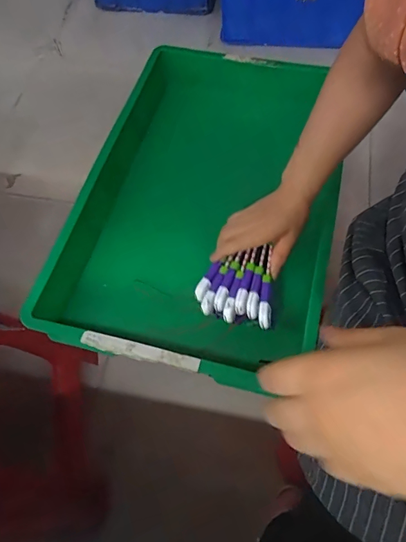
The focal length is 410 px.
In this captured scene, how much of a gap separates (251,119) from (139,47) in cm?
110.4

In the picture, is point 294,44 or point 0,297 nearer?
point 0,297

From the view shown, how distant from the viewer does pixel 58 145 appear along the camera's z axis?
1566 mm

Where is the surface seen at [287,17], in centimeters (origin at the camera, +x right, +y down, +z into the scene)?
(29.3, -87.3, 134.2)

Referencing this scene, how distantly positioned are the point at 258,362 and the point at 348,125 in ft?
1.06

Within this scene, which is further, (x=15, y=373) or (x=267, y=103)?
(x=15, y=373)

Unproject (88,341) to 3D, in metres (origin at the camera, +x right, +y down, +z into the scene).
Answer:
(-0.138, 0.084, 0.519)

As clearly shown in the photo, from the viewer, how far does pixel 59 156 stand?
5.188ft

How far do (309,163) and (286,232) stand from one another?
0.303ft

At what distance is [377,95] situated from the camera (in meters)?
0.46

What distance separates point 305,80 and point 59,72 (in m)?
1.12

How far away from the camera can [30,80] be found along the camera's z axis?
144.1 cm

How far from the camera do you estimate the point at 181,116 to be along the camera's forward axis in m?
0.72

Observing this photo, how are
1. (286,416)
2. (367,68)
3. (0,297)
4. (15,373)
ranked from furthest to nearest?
(0,297) > (15,373) > (367,68) > (286,416)

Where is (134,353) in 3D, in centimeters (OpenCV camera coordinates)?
(-8.1, 9.7, 50.9)

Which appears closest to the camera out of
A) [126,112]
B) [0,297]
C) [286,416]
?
[286,416]

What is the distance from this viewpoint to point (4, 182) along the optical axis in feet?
4.17

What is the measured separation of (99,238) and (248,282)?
0.26 m

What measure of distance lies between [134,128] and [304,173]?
33.0 cm

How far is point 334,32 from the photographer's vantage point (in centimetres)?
139.2

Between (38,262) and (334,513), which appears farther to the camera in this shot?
(38,262)

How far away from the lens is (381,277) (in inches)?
15.47

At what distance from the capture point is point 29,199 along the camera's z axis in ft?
4.13
